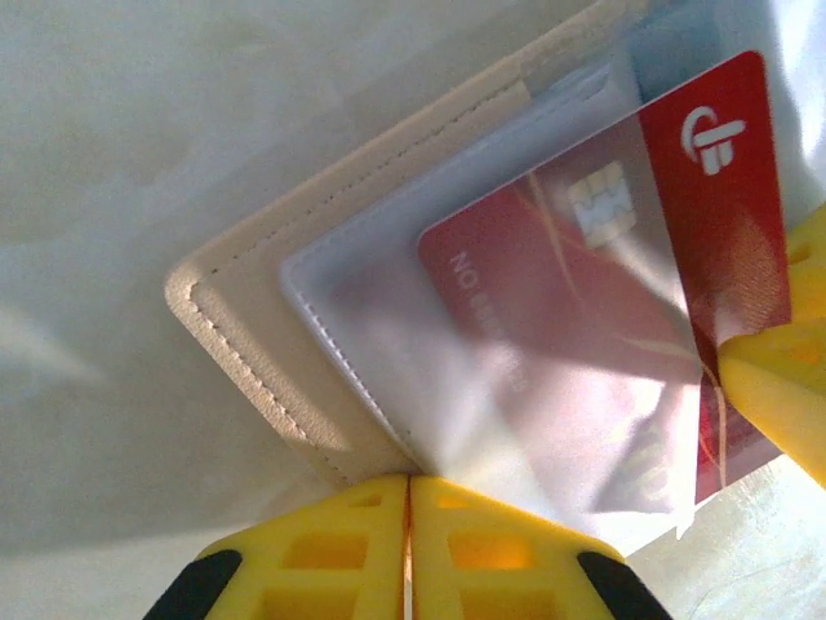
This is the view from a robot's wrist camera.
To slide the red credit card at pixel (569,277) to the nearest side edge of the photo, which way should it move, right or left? right
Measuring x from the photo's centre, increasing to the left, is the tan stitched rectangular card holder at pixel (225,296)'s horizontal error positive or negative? positive
